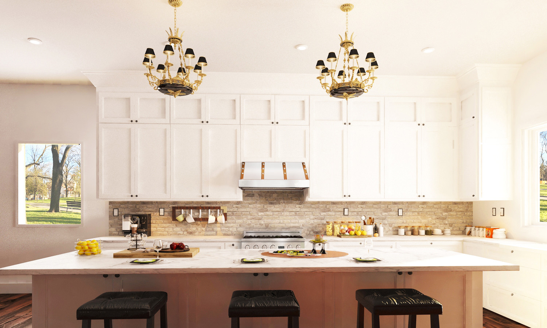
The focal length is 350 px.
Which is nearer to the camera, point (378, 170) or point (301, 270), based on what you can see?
point (301, 270)

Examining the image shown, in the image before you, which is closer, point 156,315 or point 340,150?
point 156,315

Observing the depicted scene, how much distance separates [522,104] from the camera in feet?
14.4

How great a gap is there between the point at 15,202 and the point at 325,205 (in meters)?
4.46

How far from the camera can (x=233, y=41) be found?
372cm

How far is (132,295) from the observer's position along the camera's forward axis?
249 cm

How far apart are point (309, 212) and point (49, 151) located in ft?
12.9

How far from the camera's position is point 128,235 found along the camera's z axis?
3107mm

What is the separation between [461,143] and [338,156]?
1712 millimetres

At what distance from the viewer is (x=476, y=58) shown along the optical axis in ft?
13.8

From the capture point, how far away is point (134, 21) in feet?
10.6

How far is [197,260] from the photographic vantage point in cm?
274

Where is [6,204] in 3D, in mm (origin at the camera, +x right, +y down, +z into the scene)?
(-3848, 580, 5102)

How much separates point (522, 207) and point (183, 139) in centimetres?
435

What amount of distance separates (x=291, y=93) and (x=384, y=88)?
127 cm

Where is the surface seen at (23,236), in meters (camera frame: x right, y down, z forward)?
(-3.58, 1.04, 5.09)

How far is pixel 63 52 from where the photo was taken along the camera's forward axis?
398cm

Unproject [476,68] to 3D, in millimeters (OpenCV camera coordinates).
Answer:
(2533, -1192, 4434)

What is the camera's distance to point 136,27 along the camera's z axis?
336 cm

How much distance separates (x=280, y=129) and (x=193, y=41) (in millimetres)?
1641

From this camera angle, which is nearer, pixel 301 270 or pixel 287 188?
pixel 301 270
